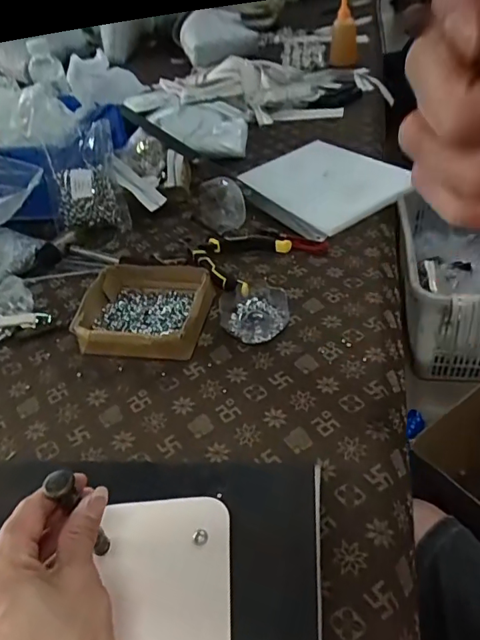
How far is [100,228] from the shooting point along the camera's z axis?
2.416 feet

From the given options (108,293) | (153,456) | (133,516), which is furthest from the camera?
(108,293)

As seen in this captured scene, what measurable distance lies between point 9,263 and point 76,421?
276mm

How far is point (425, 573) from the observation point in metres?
0.468

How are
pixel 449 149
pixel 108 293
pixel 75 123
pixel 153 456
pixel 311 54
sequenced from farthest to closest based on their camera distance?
pixel 311 54
pixel 75 123
pixel 108 293
pixel 153 456
pixel 449 149

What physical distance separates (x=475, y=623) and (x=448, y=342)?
0.935 meters

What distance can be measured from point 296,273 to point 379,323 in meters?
0.132

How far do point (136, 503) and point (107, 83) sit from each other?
657mm

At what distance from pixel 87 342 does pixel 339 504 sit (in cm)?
30.9

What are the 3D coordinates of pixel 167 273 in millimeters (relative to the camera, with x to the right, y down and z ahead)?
(-90, -58, 610)

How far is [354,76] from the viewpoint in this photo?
3.472 ft

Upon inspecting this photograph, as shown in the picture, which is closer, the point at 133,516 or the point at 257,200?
the point at 133,516

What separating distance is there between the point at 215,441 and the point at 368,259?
0.316 metres

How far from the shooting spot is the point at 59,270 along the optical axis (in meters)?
0.690

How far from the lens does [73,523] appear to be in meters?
0.326

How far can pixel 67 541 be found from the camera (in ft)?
1.045

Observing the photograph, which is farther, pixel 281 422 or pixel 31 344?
pixel 31 344

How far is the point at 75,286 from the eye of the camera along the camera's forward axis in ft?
2.147

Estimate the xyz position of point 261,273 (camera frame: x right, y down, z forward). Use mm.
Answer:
(27, -60, 633)

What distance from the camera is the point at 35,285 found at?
0.667m

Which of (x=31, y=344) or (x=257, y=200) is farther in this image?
(x=257, y=200)

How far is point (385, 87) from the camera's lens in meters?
1.052

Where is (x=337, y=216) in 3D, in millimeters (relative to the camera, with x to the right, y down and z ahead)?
(162, -172, 821)
